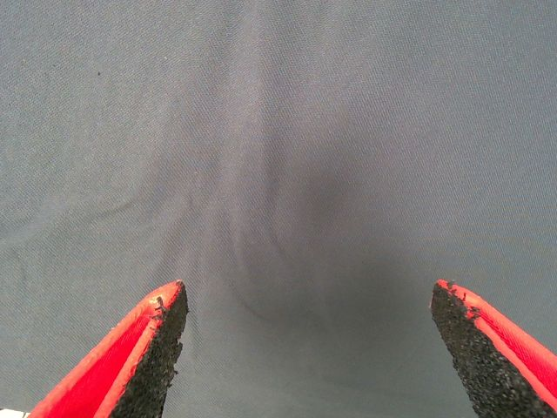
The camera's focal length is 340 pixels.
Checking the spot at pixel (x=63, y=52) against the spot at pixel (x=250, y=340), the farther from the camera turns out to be the spot at pixel (x=250, y=340).
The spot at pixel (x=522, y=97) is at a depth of 17.7 centimeters.
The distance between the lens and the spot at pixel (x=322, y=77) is 15.9 centimeters.
